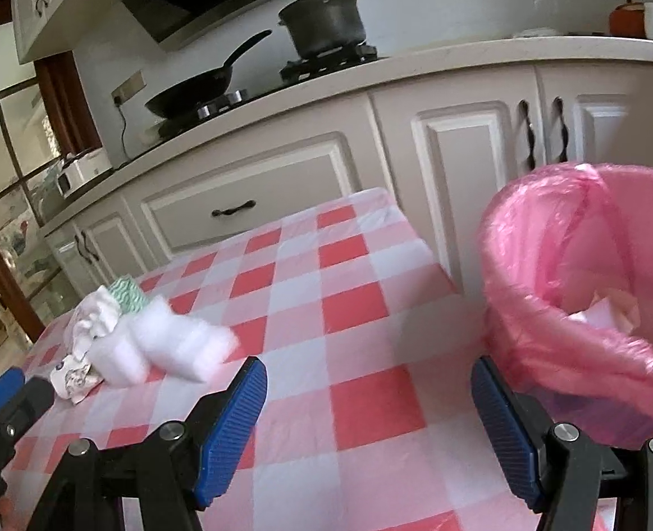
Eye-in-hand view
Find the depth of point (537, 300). about 14 centimeters
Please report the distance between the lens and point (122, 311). about 34 centimeters
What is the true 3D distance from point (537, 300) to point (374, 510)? about 14 centimeters
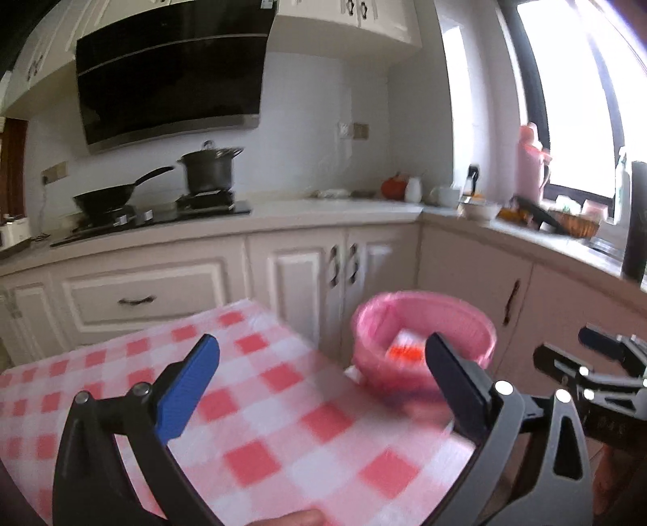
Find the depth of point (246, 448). about 24 centimeters
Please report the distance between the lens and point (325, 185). about 125 centimeters
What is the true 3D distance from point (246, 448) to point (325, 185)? about 121 centimeters
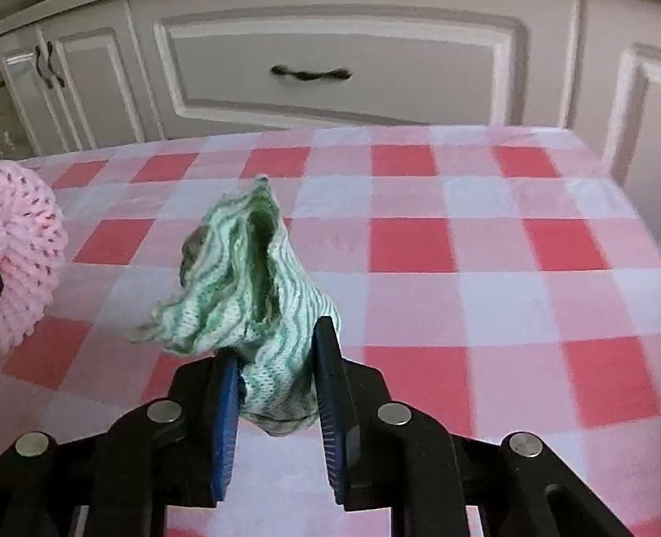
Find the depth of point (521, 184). about 33 centimeters
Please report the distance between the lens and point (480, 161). about 36 centimeters
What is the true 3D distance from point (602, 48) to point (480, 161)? about 25 centimeters
